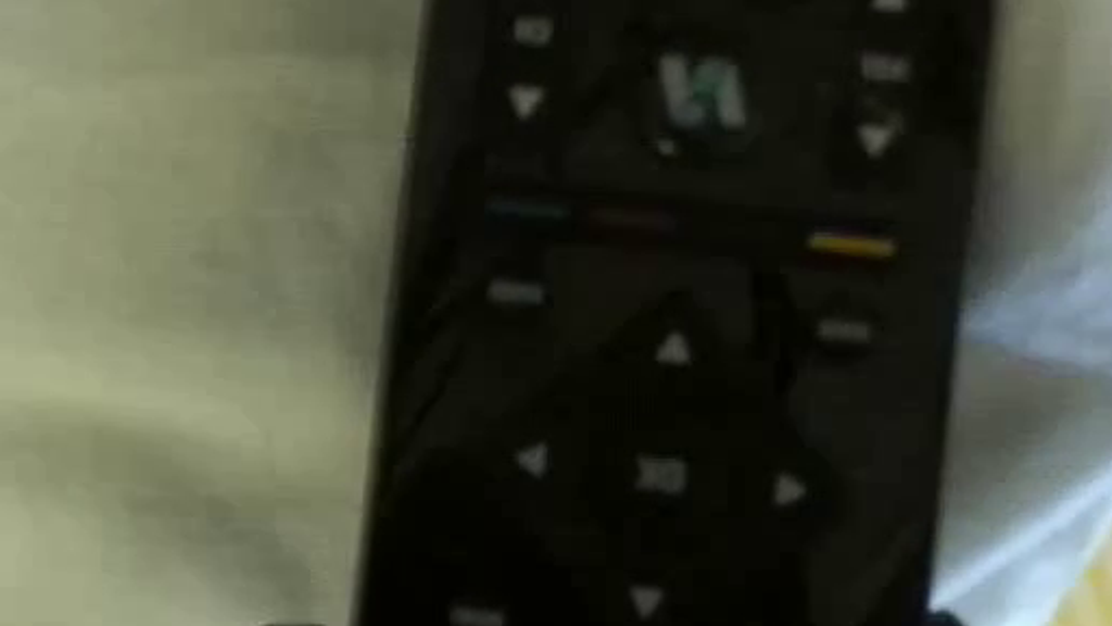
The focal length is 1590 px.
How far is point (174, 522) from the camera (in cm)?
19.7
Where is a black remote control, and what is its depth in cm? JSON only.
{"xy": [702, 72], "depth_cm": 14.7}
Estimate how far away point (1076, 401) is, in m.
0.167
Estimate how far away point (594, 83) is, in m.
0.148
